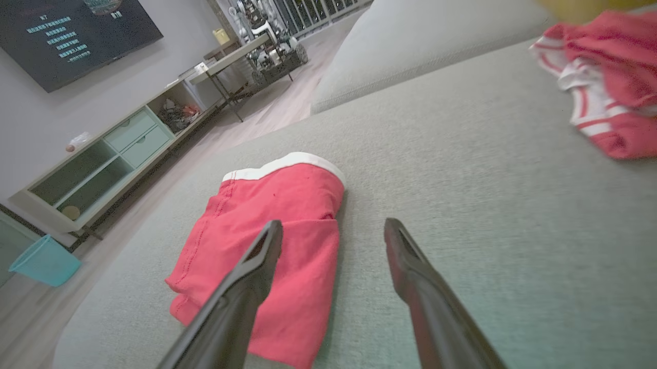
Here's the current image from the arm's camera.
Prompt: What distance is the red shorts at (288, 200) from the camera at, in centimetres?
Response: It's 21.0cm away.

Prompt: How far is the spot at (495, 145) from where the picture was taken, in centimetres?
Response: Approximately 19.8cm.

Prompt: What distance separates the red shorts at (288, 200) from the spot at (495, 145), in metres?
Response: Looks like 0.172m.

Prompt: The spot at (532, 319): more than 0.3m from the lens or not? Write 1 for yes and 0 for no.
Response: 0

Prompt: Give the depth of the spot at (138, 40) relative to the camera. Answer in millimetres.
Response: Maybe 2241mm.

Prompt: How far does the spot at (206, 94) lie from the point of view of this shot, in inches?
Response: 99.5in from the camera.

